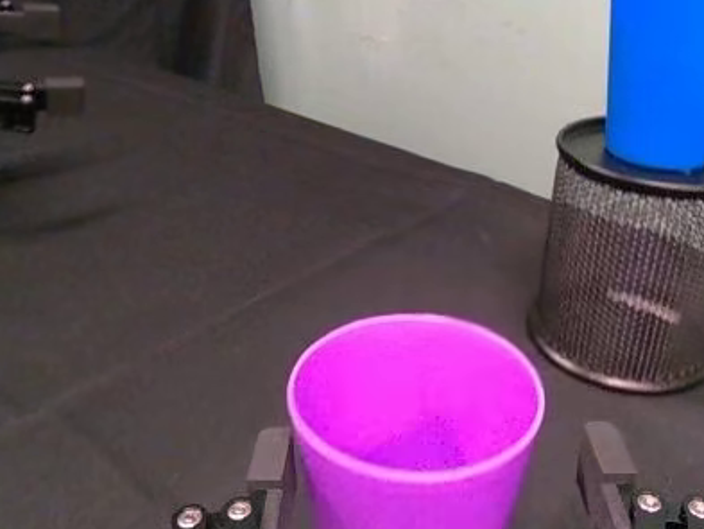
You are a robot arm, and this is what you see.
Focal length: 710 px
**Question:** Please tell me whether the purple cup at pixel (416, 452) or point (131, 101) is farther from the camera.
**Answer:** point (131, 101)

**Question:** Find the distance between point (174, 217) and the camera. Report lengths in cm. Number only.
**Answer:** 44.8

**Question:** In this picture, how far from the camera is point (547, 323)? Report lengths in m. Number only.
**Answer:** 0.326

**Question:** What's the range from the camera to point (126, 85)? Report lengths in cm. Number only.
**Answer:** 71.4

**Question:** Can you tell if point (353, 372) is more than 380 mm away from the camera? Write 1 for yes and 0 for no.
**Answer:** 0

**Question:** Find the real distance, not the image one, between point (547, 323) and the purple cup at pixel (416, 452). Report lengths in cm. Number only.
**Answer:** 13.0

